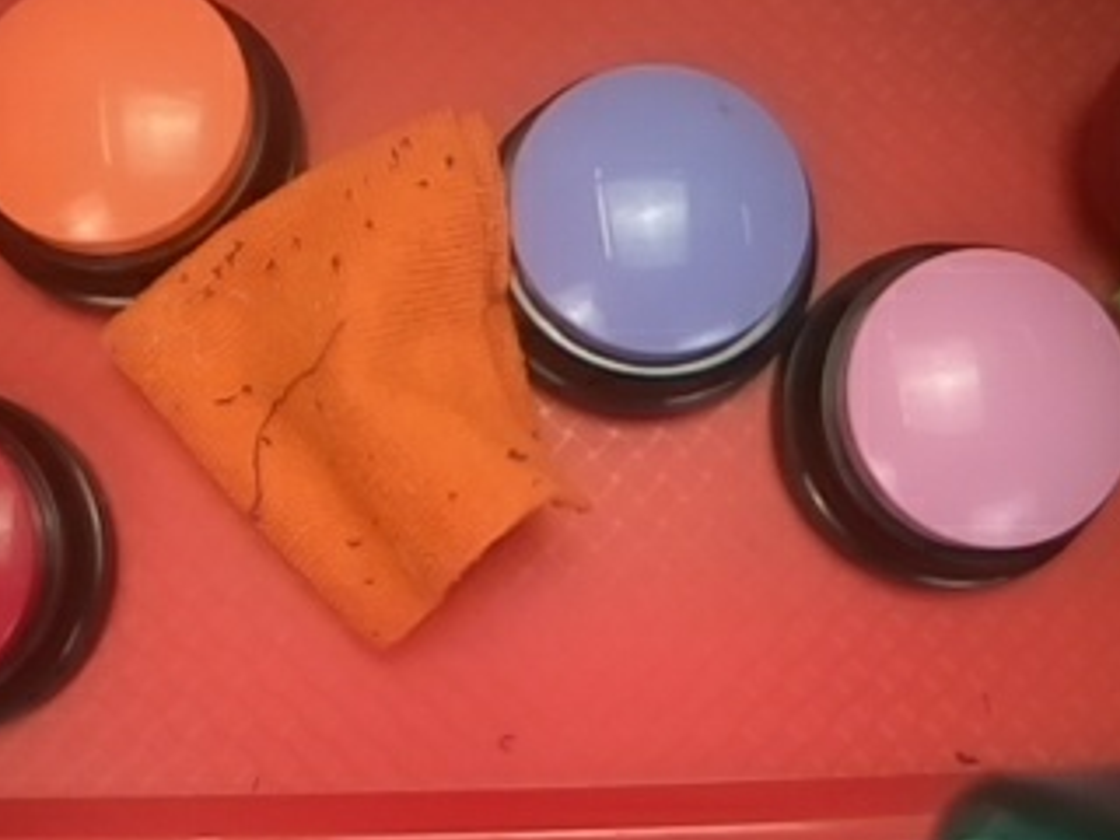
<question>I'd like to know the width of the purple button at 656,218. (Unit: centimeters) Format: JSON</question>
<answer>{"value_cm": 6.8}</answer>
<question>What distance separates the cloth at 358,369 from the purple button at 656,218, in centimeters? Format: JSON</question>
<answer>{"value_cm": 7.6}</answer>
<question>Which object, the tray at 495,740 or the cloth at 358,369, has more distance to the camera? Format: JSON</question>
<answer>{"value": "tray"}</answer>
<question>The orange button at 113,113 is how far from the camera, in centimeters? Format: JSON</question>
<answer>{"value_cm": 25.0}</answer>
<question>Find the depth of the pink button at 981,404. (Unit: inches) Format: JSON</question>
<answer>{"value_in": 10.0}</answer>
